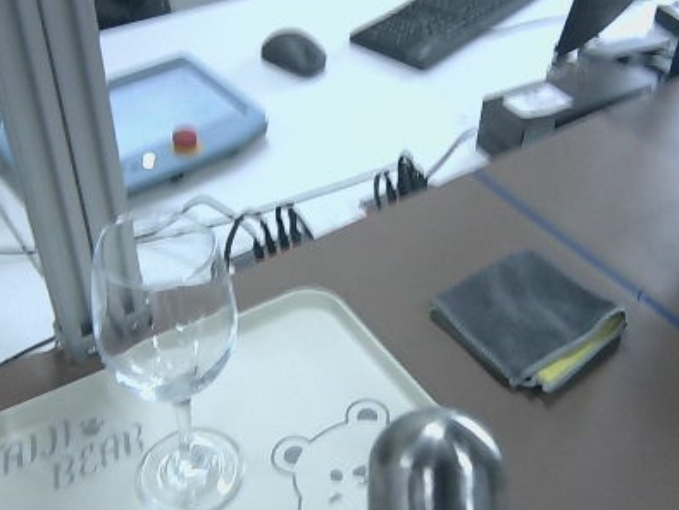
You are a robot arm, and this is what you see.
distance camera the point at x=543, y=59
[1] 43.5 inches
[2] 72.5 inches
[1] 43.5 inches
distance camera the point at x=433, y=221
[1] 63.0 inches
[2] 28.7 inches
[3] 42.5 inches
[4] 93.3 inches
[2] 28.7 inches
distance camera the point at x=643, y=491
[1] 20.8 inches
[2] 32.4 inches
[1] 20.8 inches
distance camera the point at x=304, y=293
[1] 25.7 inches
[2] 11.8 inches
[1] 25.7 inches
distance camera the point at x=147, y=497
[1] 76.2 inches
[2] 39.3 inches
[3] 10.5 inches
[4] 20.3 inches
[4] 20.3 inches
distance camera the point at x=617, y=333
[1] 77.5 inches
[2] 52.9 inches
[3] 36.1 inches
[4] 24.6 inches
[4] 24.6 inches
